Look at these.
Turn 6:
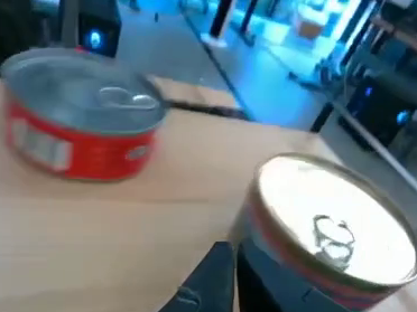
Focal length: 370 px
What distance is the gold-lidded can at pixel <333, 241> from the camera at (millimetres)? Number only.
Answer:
154
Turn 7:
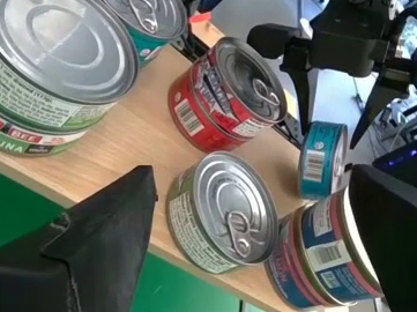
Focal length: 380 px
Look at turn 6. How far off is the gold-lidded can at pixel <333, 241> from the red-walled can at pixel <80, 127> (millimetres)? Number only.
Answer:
123
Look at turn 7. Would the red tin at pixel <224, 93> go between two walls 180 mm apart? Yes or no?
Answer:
yes
